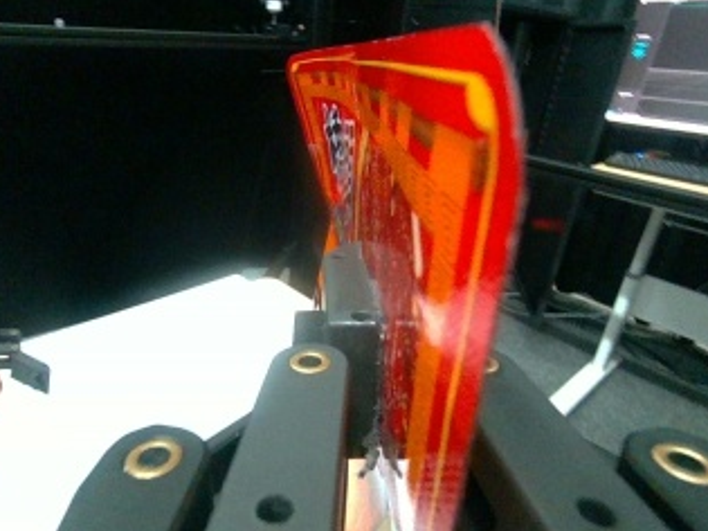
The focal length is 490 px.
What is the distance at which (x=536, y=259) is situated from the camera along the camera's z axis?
2020 millimetres

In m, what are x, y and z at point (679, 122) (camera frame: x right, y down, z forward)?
(0.923, -0.407, 1.453)

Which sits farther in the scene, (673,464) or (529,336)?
(529,336)

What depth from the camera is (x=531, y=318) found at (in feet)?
6.717

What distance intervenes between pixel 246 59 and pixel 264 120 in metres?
0.198

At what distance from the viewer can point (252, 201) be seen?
1672 mm

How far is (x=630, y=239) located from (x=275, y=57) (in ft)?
5.130

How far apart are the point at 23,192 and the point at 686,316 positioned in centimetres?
192.9

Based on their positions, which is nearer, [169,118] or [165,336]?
[165,336]

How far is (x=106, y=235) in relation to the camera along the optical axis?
1290mm

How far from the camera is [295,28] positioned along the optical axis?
1.608 m

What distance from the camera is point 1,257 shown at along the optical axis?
110.1 cm

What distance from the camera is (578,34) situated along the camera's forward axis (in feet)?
6.197

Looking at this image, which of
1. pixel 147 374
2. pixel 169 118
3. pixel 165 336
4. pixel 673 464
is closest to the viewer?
pixel 673 464

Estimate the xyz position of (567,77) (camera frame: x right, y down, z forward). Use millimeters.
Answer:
(823, -728, 1949)

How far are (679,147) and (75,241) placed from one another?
173.4 cm

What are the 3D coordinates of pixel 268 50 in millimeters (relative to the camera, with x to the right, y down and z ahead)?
(-262, -655, 1466)

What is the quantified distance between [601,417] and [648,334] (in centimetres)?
63.4

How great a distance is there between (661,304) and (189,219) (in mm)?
1538

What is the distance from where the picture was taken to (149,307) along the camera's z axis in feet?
2.418

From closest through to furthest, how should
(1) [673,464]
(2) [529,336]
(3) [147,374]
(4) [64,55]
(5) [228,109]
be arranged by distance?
(1) [673,464]
(3) [147,374]
(4) [64,55]
(5) [228,109]
(2) [529,336]

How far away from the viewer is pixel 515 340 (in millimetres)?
1965

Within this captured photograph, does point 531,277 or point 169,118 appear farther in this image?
point 531,277
